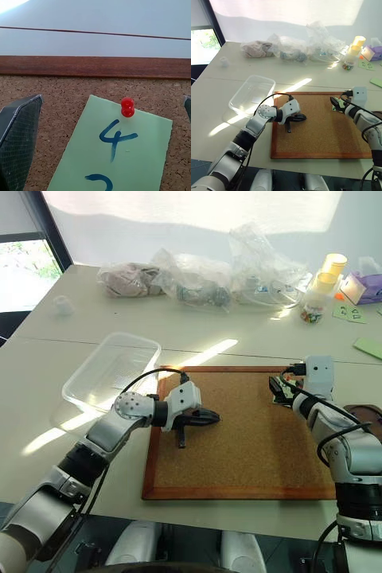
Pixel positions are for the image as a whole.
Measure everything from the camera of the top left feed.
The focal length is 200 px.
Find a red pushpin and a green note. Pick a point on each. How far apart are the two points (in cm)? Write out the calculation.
Red pushpin: pixel (126, 107), depth ≈ 12.3 cm
Green note: pixel (115, 162), depth ≈ 10.9 cm
Gap across the image ≈ 3.0 cm
Depth gap = 12.3 - 10.9 = 1.4 cm
Straight-line distance = √(gap across the image² + depth gap²) = √(3.0² + 1.4²) = 3.3 cm
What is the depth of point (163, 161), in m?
0.107
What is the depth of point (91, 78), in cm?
14.2
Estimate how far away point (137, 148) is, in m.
0.112
